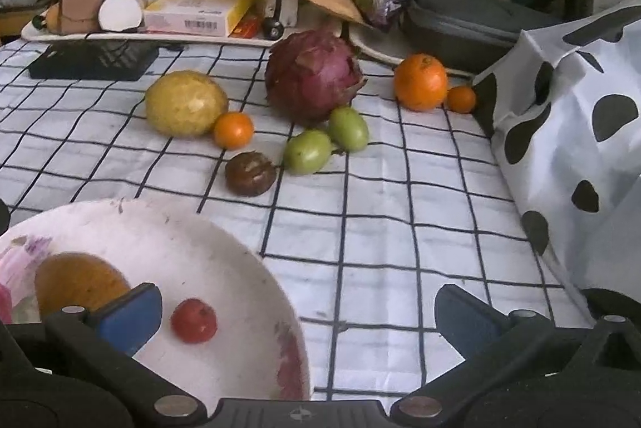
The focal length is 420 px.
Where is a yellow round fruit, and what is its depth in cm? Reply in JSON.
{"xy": [186, 102], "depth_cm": 28.9}
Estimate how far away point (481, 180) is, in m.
0.31
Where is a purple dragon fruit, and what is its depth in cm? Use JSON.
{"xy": [312, 76], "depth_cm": 30.3}
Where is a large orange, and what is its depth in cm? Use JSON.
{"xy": [420, 81], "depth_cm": 34.9}
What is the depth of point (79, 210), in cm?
21.9
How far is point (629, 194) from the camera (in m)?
0.22
